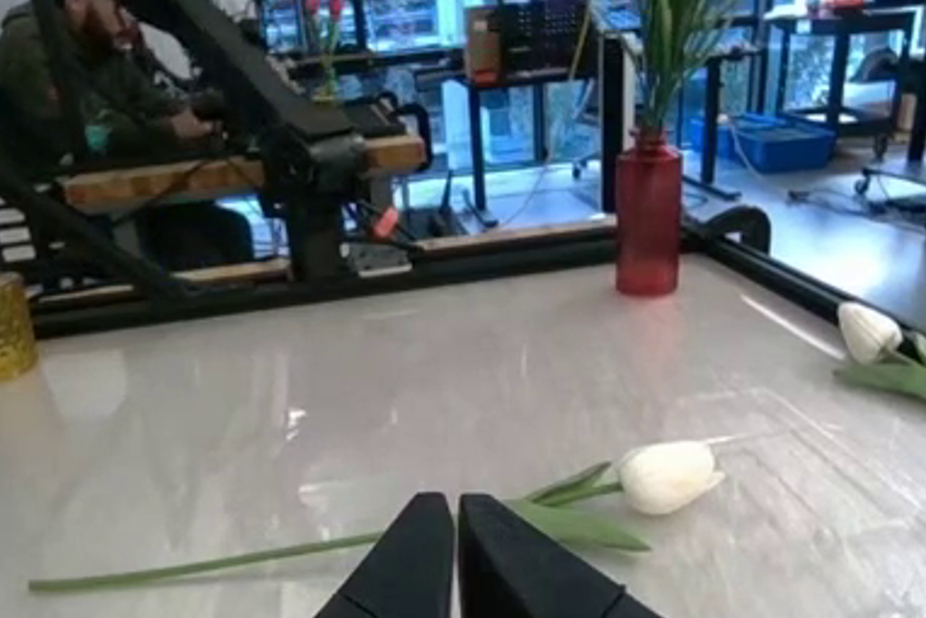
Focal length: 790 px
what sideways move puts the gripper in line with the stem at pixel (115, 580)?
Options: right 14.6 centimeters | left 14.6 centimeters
left 14.6 centimeters
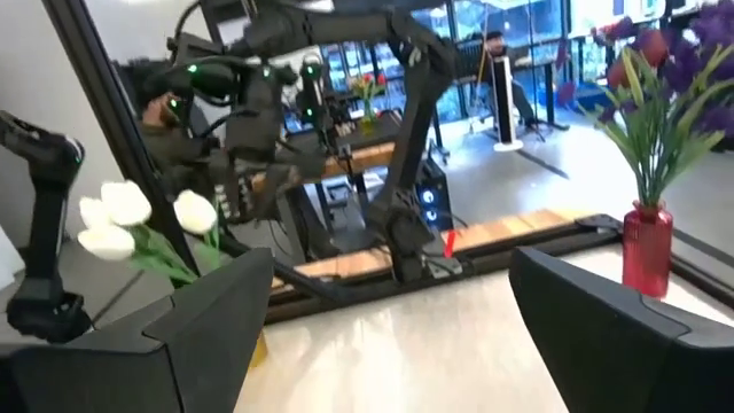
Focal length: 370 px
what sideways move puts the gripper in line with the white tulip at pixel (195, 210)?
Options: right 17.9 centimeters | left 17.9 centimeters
left 17.9 centimeters
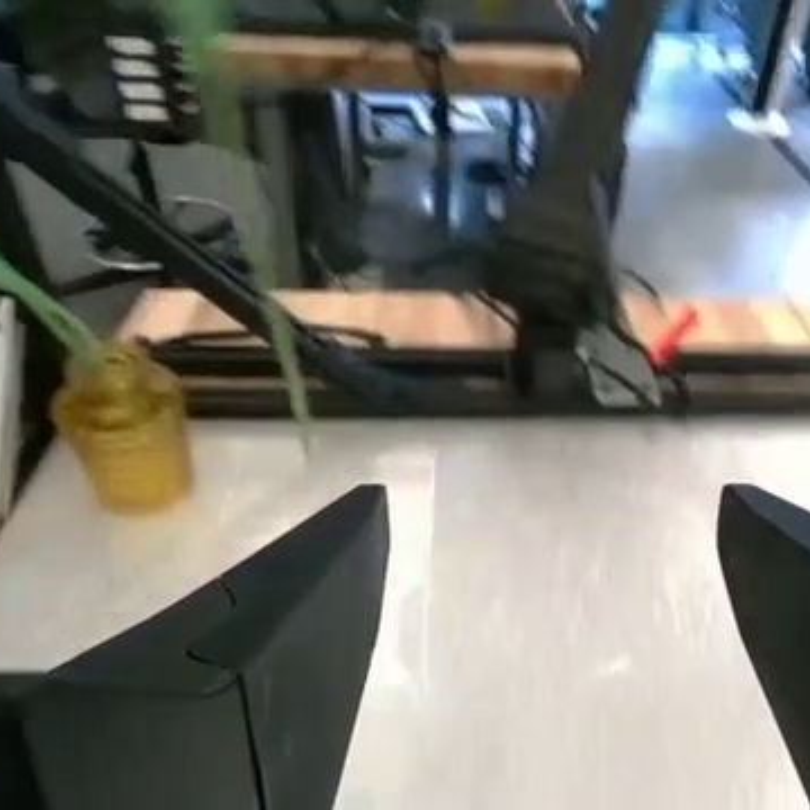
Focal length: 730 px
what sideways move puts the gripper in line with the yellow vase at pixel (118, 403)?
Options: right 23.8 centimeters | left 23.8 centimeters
left 23.8 centimeters
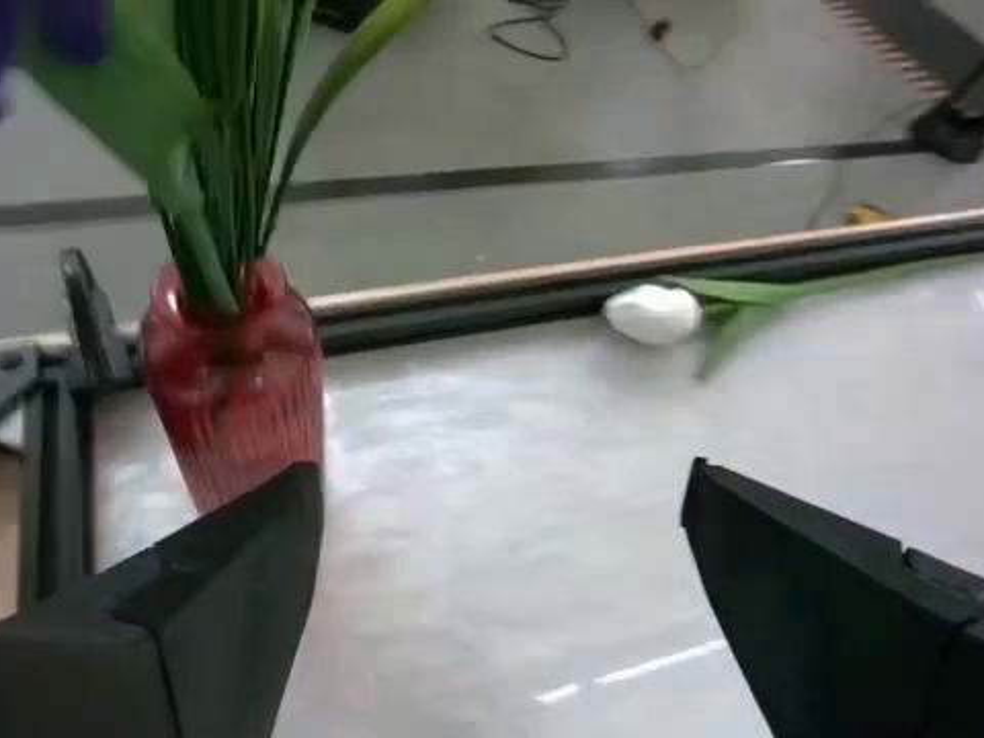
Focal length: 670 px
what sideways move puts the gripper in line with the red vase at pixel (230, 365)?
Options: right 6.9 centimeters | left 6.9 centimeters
left 6.9 centimeters
